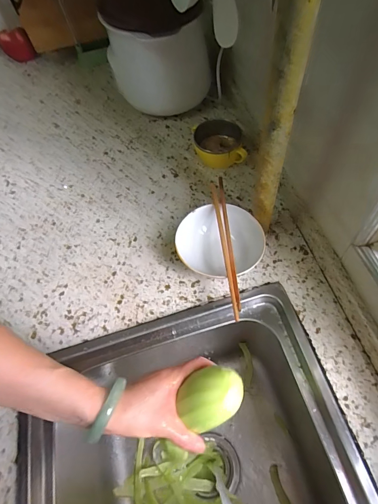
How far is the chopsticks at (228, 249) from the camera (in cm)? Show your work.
Opposite edges: (216, 185), (238, 320)
True size ≈ 21.0 cm
Apparent size = sqrt((238 - 216)^2 + (320 - 185)^2) = 137 px
Focal length ≈ 320 px
Depth = focal length * true size / apparent size = 320 * 21.0 / 137 = 49.1 cm
